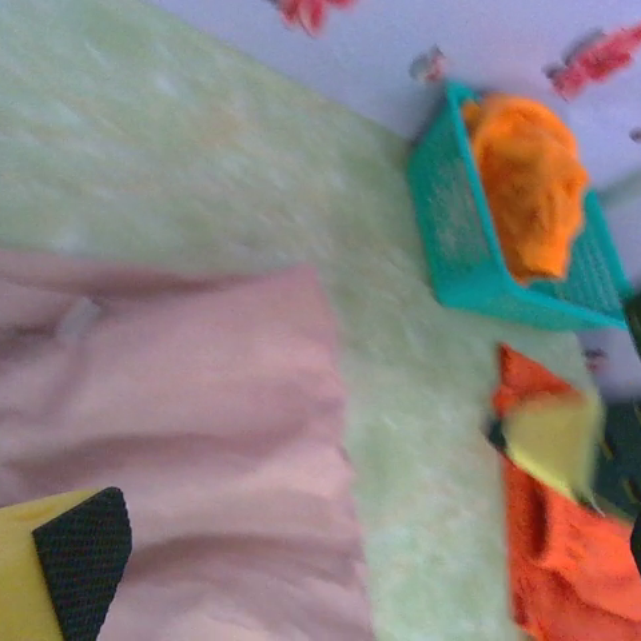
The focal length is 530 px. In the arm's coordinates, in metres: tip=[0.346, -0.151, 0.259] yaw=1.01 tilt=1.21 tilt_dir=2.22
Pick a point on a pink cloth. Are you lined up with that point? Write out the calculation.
Pink cloth: pixel (195, 399)
Spot straight below the gripper: (32, 578)
Gap right in the image ≈ 0.046 m
Gap up in the image ≈ 0.095 m
Image right, in the arm's axes = (cos(yaw), sin(yaw)) = (cos(1.01), sin(1.01)) = (0.532, 0.847)
Image up, in the arm's axes = (-sin(yaw), cos(yaw)) = (-0.847, 0.532)
Move = gap right · image right + gap up · image up = 0.046 · (0.532, 0.847) + 0.095 · (-0.847, 0.532) = (-0.056, 0.090) m
Goal = tip + move = (0.346, -0.151) + (-0.056, 0.090) = (0.290, -0.061) m
Length of the move = √((-0.056)² + 0.090²) = 0.106 m
Lined up (within 0.02 m)? 0.106 ≥ 0.02, so no
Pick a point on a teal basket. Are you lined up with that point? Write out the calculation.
Teal basket: pixel (472, 279)
Spot straight below the gripper: (32, 578)
Gap right in the image ≈ 0.288 m
Gap up in the image ≈ 0.288 m
Image right, in the arm's axes = (cos(yaw), sin(yaw)) = (cos(1.01), sin(1.01)) = (0.532, 0.847)
Image up, in the arm's axes = (-sin(yaw), cos(yaw)) = (-0.847, 0.532)
Move = gap right · image right + gap up · image up = 0.288 · (0.532, 0.847) + 0.288 · (-0.847, 0.532) = (-0.091, 0.397) m
Goal = tip + move = (0.346, -0.151) + (-0.091, 0.397) = (0.255, 0.246) m
Length of the move = √((-0.091)² + 0.397²) = 0.407 m
Lined up (within 0.02 m)? 0.407 ≥ 0.02, so no
